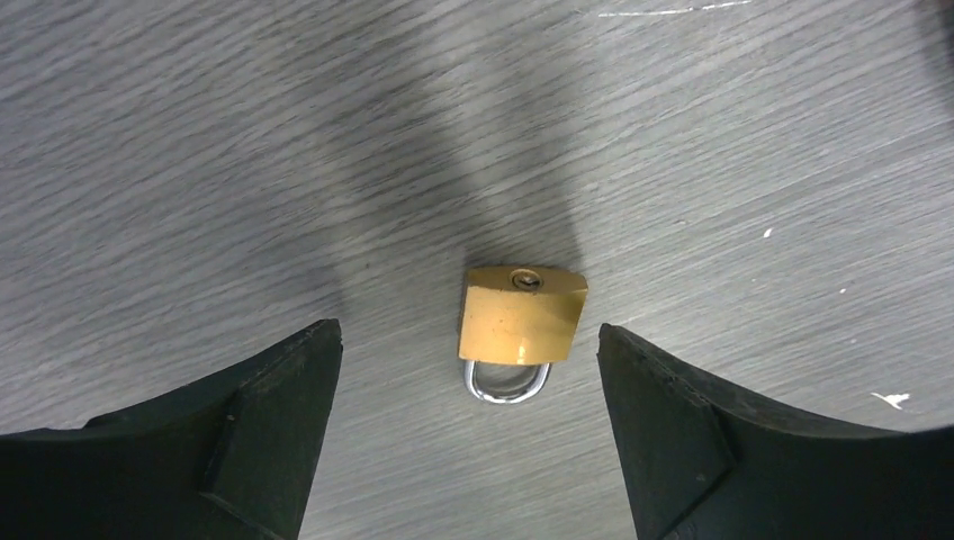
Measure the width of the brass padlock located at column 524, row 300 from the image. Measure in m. approximately 0.035 metres
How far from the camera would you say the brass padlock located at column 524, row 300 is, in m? approximately 0.143 metres
